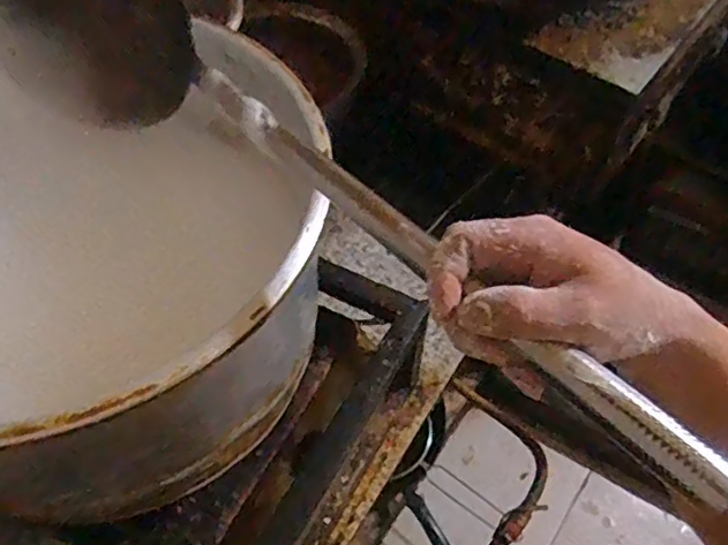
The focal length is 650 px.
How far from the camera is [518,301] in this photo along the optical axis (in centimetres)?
29.6

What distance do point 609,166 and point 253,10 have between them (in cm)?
60.2

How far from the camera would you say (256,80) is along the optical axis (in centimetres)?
51.1

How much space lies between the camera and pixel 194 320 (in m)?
0.710

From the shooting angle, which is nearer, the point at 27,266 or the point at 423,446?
the point at 27,266

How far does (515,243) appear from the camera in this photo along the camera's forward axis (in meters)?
0.309

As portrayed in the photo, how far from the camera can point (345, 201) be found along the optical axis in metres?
0.358

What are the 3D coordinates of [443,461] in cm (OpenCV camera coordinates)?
(16.5, 39.2, 131.7)

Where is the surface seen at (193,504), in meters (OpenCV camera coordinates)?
(-0.154, 0.211, 0.578)

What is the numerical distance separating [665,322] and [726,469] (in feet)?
0.242

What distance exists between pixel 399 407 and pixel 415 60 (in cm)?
51.9

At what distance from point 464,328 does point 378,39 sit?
77.1 centimetres

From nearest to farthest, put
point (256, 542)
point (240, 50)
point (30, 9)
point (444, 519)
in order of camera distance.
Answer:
point (30, 9) → point (240, 50) → point (256, 542) → point (444, 519)

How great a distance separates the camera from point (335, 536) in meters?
0.680

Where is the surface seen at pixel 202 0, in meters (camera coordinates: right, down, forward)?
(-0.131, -0.220, 0.551)

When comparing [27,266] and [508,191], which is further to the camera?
[508,191]

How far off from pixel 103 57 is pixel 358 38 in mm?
632

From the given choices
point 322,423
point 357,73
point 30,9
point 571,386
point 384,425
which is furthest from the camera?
point 357,73

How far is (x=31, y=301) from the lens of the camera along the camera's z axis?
628 millimetres

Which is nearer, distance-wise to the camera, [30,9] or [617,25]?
[30,9]

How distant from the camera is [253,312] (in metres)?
0.373

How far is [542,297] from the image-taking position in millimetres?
296

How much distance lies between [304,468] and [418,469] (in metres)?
0.718
